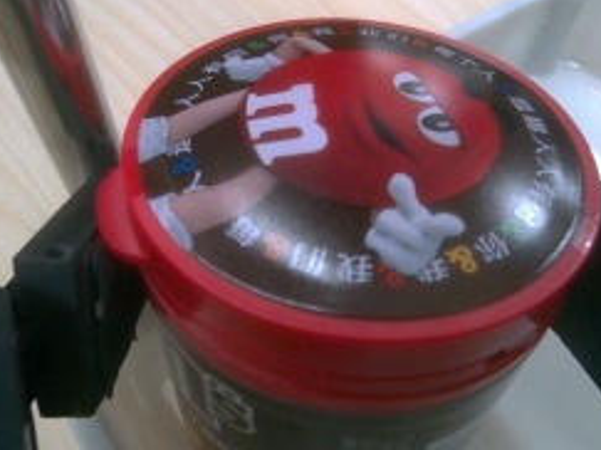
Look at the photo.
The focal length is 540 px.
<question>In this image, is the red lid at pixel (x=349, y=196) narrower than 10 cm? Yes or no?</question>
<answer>yes</answer>
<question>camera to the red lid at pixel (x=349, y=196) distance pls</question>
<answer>0.068 m</answer>
